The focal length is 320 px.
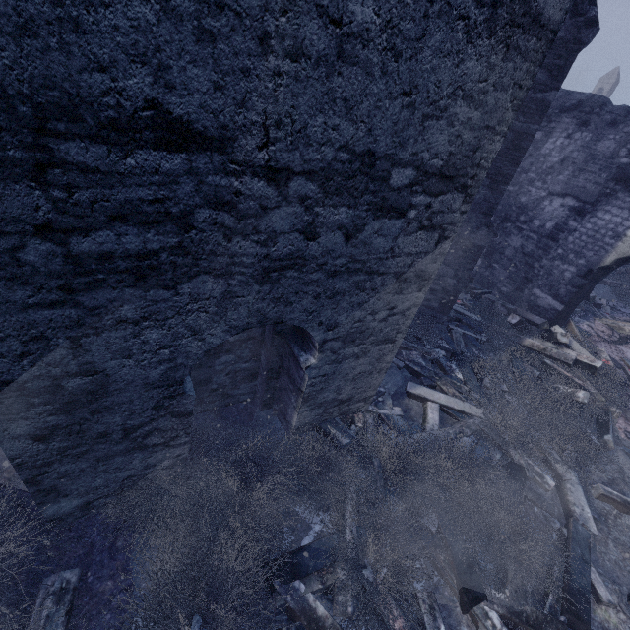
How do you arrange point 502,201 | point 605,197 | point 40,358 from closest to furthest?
point 40,358
point 605,197
point 502,201

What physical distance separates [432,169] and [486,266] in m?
7.05

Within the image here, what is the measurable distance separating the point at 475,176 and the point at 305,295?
5.47 ft

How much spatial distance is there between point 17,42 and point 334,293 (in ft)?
6.70

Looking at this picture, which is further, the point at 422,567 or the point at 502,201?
the point at 502,201

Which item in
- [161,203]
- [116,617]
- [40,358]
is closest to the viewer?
[161,203]

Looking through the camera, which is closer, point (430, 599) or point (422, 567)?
point (430, 599)

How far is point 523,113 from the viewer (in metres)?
4.73

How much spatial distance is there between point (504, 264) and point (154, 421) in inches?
328

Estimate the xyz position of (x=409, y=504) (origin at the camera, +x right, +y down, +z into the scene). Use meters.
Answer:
(0.99, 1.98, 3.30)

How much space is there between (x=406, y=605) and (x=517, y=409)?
3.31 metres

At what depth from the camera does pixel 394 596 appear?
2652 millimetres

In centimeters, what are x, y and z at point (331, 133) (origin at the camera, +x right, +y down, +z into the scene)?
(9, -101, 175)

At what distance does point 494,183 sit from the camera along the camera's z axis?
17.4 ft

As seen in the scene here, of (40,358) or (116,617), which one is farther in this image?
(116,617)

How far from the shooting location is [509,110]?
227cm

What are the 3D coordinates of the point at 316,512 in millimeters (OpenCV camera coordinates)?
(15, 1980, 3160)

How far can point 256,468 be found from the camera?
10.4ft

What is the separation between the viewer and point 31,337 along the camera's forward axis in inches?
64.7

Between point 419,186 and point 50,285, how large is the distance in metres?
2.33

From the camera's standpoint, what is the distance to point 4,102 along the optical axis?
1.12 meters

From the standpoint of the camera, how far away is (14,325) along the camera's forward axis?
5.16 feet

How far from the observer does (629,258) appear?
595cm
